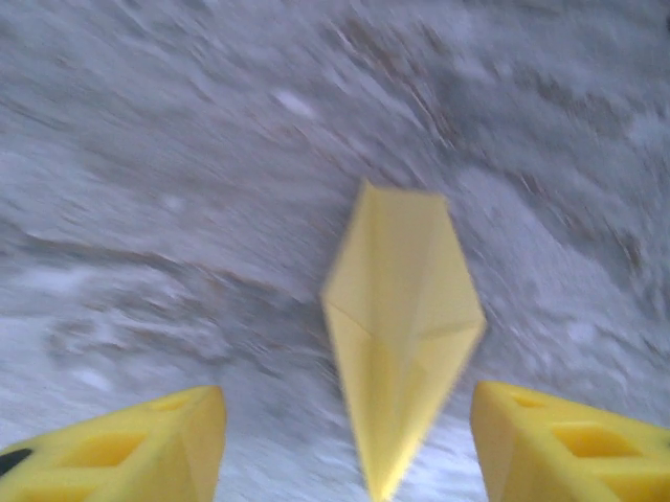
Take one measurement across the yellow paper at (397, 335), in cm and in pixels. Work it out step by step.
Physical size ≈ 10.0 cm
Endpoints: (335, 351), (483, 314)
Apparent size = √((483 - 335)² + (351 - 314)²) = 153 px
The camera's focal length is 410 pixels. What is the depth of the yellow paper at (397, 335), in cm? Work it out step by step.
Distance = focal length · physical size / apparent size = 410 · 10.0 / 153 = 26.8 cm
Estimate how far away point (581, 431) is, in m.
0.07
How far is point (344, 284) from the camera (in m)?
0.27
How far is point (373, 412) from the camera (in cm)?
25.2
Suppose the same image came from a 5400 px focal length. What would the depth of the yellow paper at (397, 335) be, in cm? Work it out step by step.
Distance = focal length · physical size / apparent size = 5400 · 10.0 / 153 = 352.9 cm
